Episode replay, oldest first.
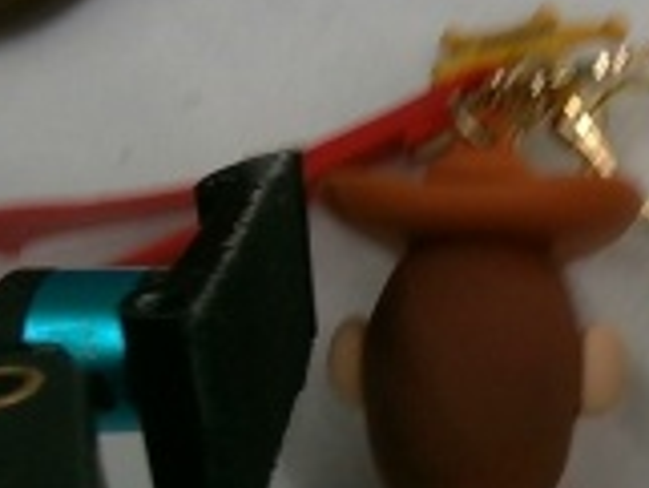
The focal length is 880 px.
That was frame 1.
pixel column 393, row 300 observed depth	0.099 m
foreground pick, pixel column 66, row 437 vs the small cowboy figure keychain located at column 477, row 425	Pixel column 66, row 437
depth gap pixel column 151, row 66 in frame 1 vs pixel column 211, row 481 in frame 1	0.084 m
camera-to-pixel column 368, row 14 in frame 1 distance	0.151 m
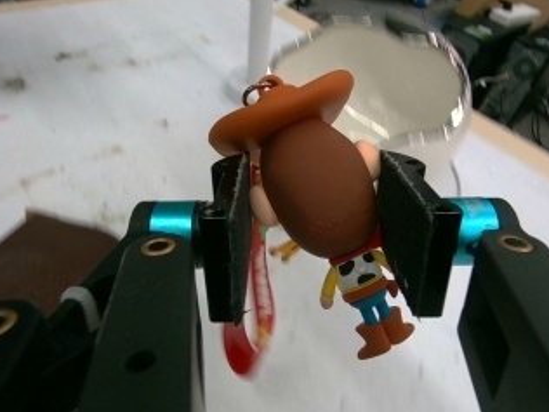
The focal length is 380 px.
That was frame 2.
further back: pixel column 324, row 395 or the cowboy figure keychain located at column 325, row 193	Pixel column 324, row 395
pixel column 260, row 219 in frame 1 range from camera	0.088 m
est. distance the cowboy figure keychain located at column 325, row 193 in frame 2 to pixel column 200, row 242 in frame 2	0.039 m
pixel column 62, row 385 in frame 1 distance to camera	0.073 m
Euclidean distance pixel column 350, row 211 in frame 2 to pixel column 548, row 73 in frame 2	1.702 m
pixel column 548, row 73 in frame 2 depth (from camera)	1.383 m
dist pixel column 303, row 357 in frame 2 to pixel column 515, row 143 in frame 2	0.323 m
